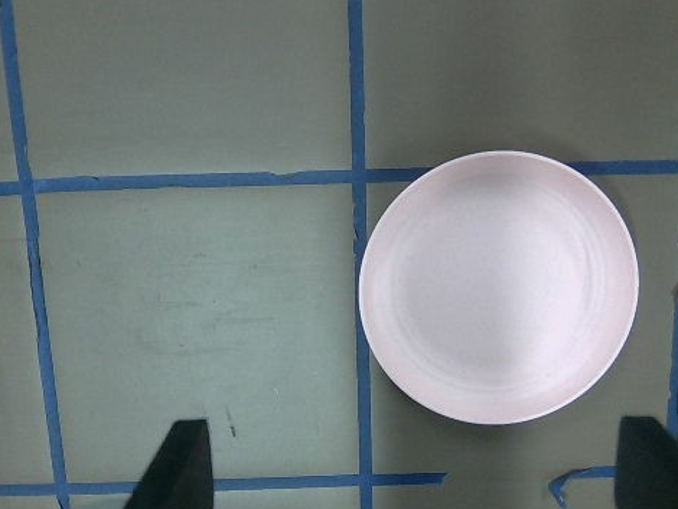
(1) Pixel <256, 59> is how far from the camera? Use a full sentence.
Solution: The z-distance from the camera to pixel <256, 59> is 18.7 in.
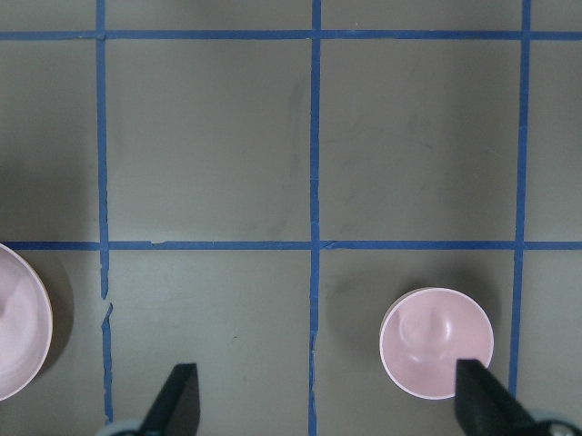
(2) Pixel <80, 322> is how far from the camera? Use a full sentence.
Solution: The z-distance from the camera to pixel <80, 322> is 19.5 in.
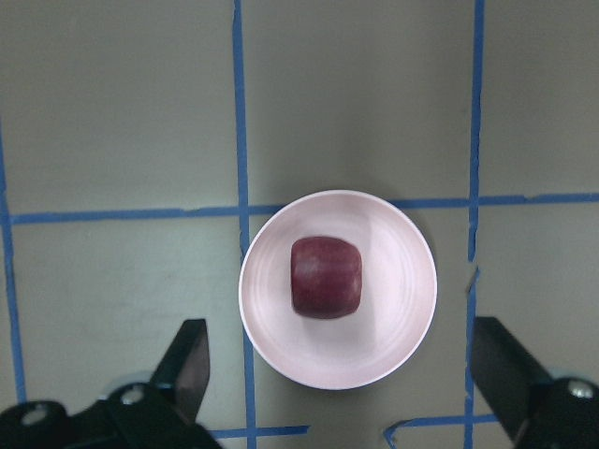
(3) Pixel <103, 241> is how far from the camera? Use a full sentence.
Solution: The z-distance from the camera to pixel <103, 241> is 17.5 in.
